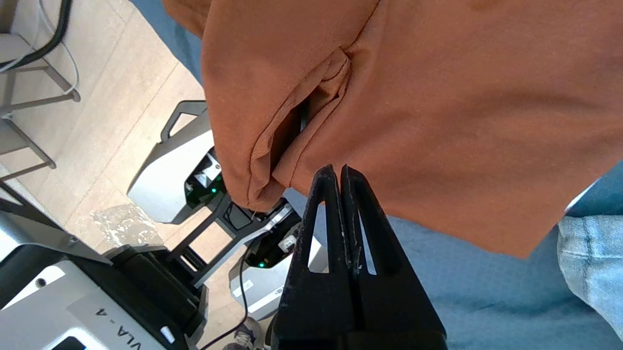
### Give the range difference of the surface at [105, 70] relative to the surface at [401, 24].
35.0 in more distance.

